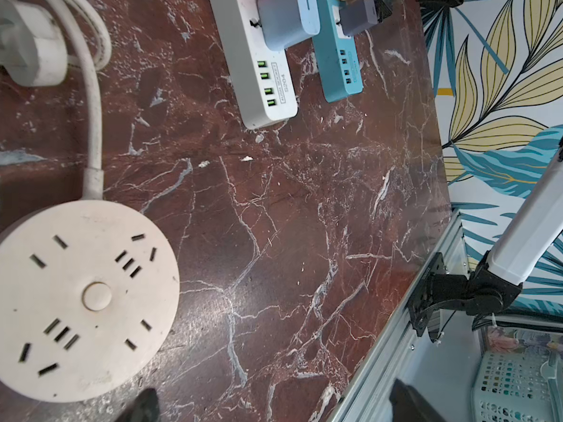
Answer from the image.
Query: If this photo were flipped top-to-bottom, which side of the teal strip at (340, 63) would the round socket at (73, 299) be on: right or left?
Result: left
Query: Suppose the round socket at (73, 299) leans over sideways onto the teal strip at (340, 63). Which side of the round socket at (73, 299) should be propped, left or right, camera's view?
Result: right
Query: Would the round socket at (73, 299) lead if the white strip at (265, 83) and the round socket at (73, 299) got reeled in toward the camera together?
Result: yes
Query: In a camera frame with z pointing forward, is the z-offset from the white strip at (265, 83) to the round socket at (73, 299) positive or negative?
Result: negative
